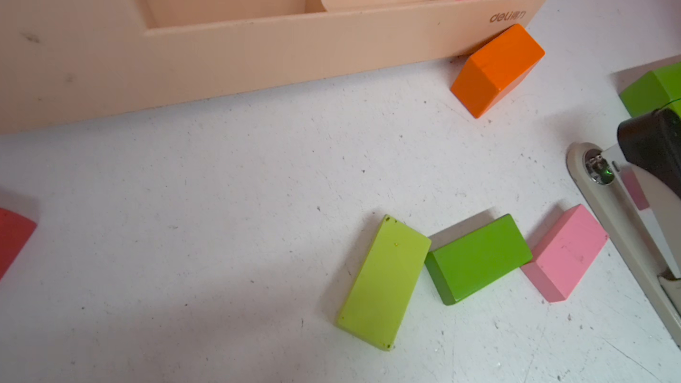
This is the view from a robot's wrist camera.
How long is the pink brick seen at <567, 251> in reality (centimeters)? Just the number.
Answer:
6.1
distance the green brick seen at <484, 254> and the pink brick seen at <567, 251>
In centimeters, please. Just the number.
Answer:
5.8
